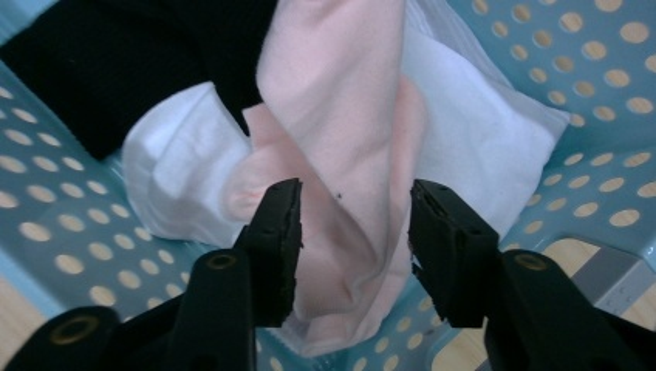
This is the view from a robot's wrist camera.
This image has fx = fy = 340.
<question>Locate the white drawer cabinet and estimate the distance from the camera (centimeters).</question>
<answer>White drawer cabinet not found.</answer>
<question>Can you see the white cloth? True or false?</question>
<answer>True.</answer>
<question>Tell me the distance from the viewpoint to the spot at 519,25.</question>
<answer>15.4 cm.</answer>
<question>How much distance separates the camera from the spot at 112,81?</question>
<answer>16.6 cm.</answer>
